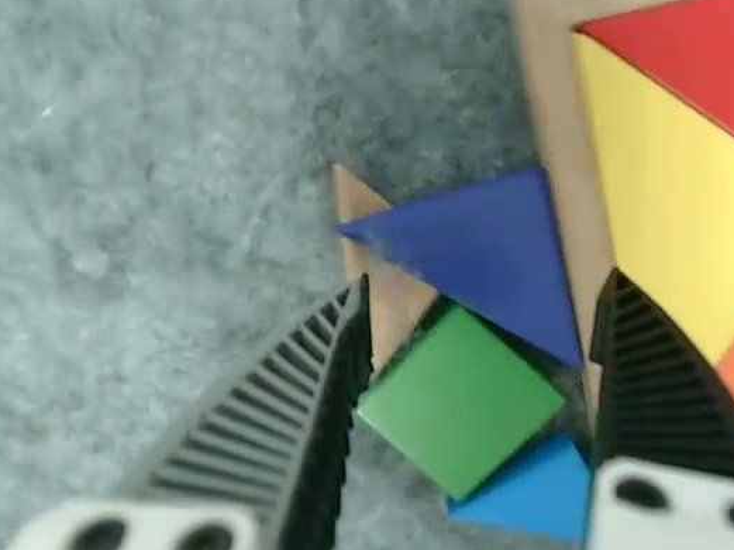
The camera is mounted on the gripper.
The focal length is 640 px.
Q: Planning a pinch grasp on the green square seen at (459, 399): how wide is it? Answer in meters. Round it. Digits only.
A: 0.03
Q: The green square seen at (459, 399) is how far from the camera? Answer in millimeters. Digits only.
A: 145
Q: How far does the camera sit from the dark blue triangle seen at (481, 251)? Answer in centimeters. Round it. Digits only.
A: 14
